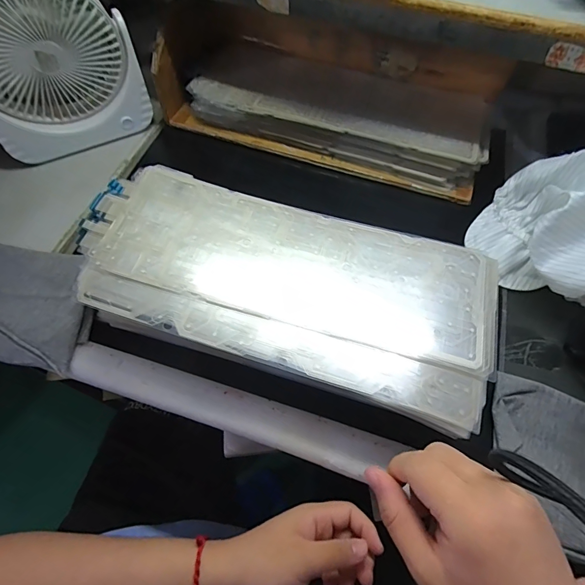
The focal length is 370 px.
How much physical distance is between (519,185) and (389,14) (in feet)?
0.765

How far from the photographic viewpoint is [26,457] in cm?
126.8

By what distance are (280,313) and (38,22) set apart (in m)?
0.419

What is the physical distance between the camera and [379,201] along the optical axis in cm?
51.6

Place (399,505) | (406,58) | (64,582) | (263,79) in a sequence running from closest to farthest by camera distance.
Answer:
(399,505) → (64,582) → (406,58) → (263,79)

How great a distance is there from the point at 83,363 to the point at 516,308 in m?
0.459

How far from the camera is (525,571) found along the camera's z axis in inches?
7.11

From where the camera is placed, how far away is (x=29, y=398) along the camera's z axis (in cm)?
123.2

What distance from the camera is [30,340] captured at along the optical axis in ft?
1.217

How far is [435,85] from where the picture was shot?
521mm

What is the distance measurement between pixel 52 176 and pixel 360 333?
1.487 feet

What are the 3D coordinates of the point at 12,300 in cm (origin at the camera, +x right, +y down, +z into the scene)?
(-29.3, 0.8, 39.2)

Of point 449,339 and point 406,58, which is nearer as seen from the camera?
point 449,339

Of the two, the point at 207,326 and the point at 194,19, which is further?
the point at 194,19

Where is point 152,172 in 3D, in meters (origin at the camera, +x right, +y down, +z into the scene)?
(-0.145, -0.125, 0.389)

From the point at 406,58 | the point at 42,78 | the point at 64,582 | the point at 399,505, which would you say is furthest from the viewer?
the point at 406,58

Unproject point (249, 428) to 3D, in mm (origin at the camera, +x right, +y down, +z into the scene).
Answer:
(-39, 125, 344)

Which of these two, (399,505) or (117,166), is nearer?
(399,505)

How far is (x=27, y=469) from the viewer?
1276 mm

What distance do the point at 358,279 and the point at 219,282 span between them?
126 millimetres

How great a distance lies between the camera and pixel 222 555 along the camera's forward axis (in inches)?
12.28

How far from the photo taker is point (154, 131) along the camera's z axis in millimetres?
544

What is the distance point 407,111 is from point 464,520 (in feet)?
1.603
